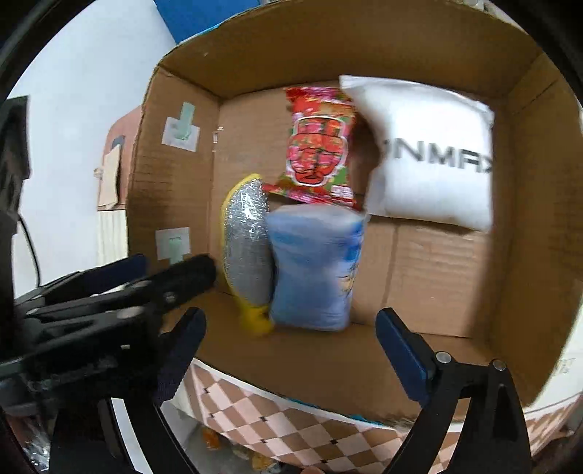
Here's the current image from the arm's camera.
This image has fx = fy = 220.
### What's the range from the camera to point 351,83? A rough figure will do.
about 5 inches

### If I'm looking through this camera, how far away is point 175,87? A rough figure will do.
about 6 inches

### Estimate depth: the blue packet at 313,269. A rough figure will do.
about 7 inches

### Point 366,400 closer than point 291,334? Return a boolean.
true

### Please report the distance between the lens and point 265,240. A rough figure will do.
about 7 inches

